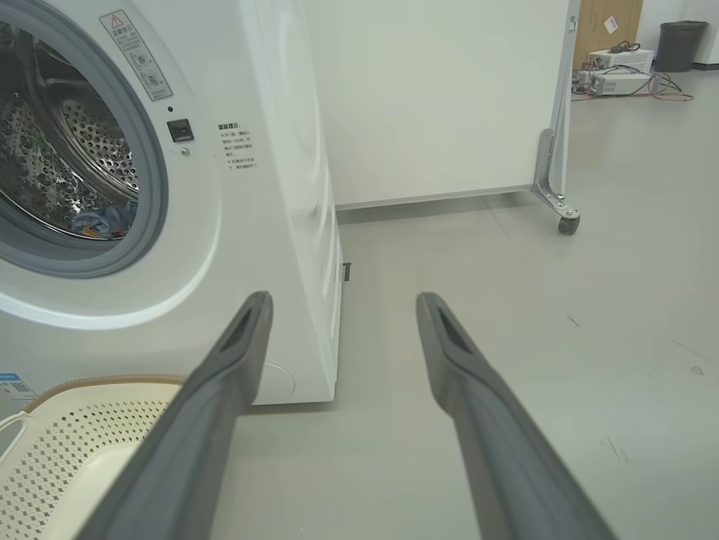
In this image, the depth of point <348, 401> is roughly 0.639 meters.
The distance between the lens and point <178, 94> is 0.356 meters.
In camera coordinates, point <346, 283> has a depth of 0.973 meters.
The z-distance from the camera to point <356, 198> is 1.194 meters.
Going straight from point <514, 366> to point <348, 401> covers 0.304 meters.
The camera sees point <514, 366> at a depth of 0.669 meters.
